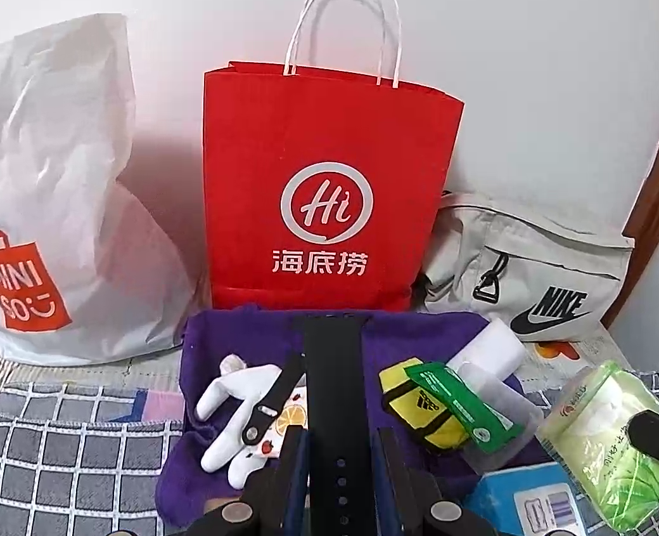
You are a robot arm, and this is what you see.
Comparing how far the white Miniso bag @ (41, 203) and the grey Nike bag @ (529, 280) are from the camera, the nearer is the white Miniso bag.
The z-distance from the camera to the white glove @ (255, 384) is 31.5 centimetres.
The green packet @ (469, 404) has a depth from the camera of 33.0 centimetres.
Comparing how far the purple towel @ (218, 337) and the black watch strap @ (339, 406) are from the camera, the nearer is the black watch strap.
